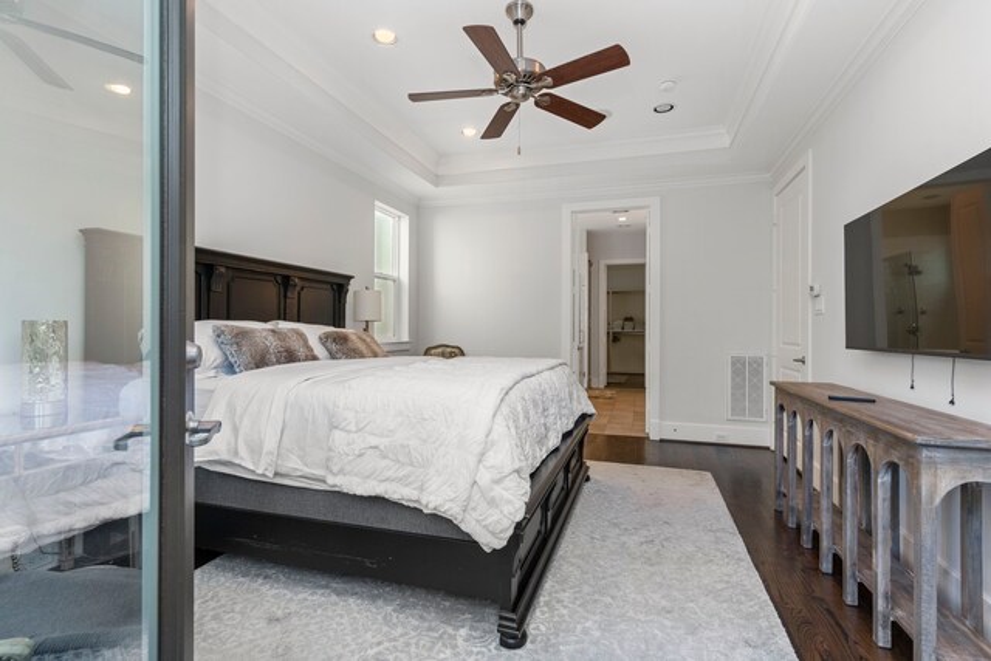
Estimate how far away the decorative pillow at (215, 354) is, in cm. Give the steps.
Edges: (193, 326), (270, 326)
Physical size ≈ 39.0 cm
Apparent size = 270 - 193 = 77 px
Focal length ≈ 480 px
Distance from the camera = focal length × physical size / apparent size = 480 × 39.0 / 77 = 243.1 cm
